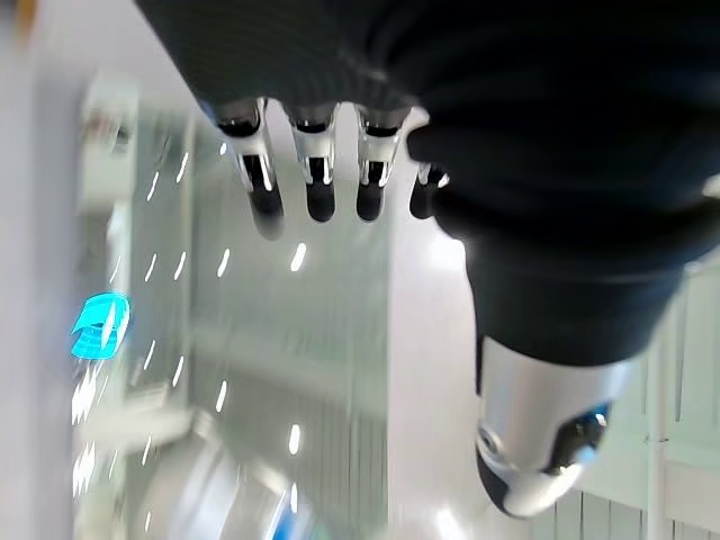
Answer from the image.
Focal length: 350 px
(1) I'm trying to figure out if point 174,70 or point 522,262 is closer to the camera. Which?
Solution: Point 522,262.
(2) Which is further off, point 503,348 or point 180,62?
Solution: Point 503,348.
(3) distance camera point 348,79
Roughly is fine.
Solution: 72 mm.
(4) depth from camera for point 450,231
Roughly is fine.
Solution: 87 mm.
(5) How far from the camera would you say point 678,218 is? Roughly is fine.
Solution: 62 mm.
